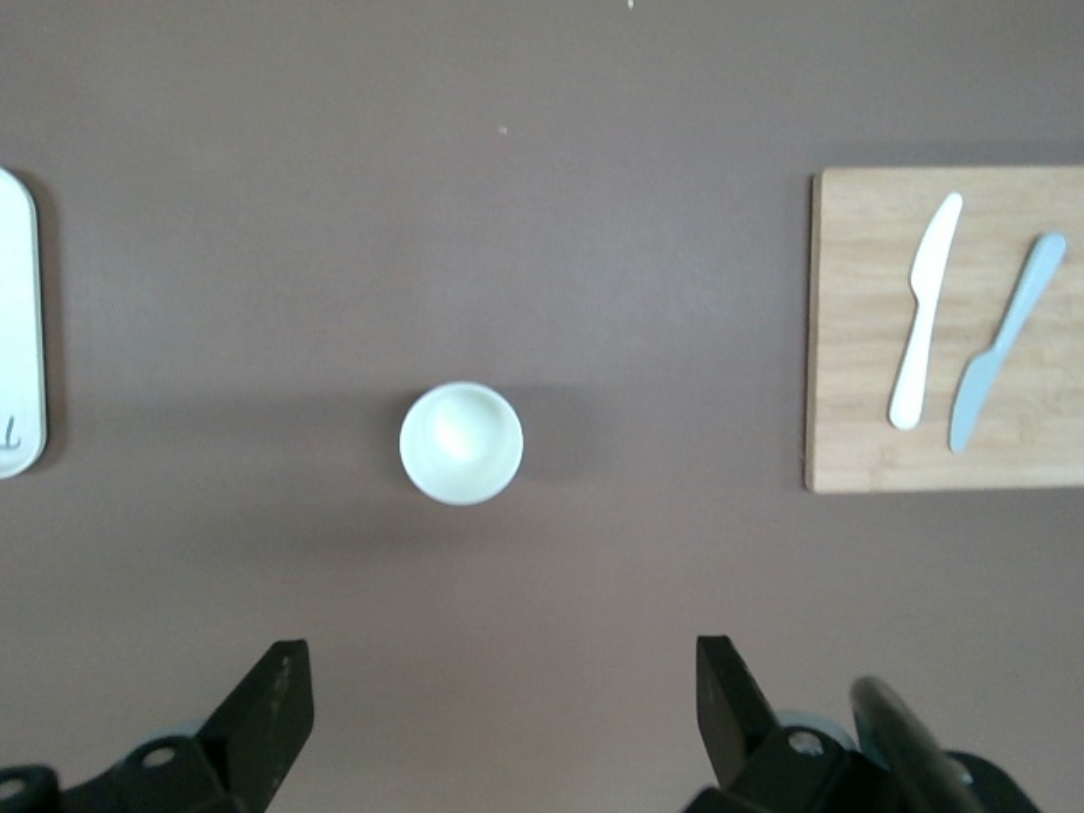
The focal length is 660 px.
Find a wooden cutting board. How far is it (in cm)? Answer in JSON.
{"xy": [881, 339], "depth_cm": 48.2}
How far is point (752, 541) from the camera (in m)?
0.51
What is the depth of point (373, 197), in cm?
46.9
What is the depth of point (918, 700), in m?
0.53
